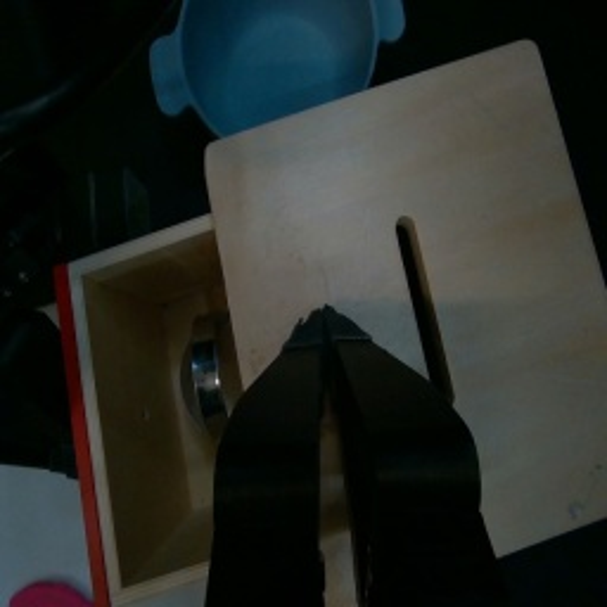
point 252,484 distance to camera - 7.1 cm
distance camera to point 247,506 - 7.1 cm
point 442,456 camera range - 7.2 cm
point 465,475 camera range - 7.2 cm
3D dist point 247,506 to point 465,475 - 4.3 cm
est. distance point 280,480 to point 252,484 - 0.6 cm
